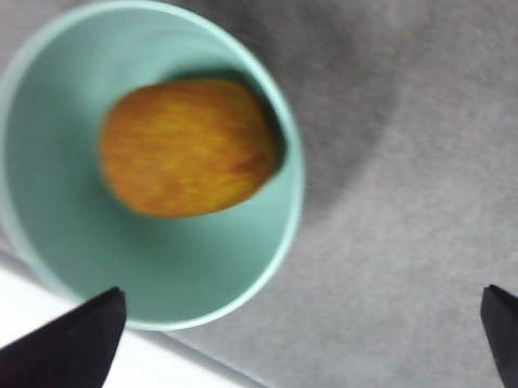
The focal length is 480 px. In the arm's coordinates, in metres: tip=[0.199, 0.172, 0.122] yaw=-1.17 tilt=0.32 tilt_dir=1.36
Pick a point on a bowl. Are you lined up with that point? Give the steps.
Bowl: pixel (185, 272)
Spot straight below the gripper: (361, 212)
Error right in the image ≈ -0.069 m
Error up in the image ≈ -0.023 m
Image right, in the arm's axes = (cos(yaw), sin(yaw)) = (cos(-1.17), sin(-1.17)) = (0.390, -0.921)
Image up, in the arm's axes = (-sin(yaw), cos(yaw)) = (0.921, 0.390)
Move = error right × image right + error up × image up = -0.069 × (0.390, -0.921) + (-0.023) × (0.921, 0.390) = (-0.048, 0.055) m
New position = tip + move = (0.199, 0.172) + (-0.048, 0.055) = (0.151, 0.227) m
Distance to move = √((-0.048)² + 0.055²) = 0.073 m
Lined up (within 0.02 m)? 0.073 ≥ 0.02, so no
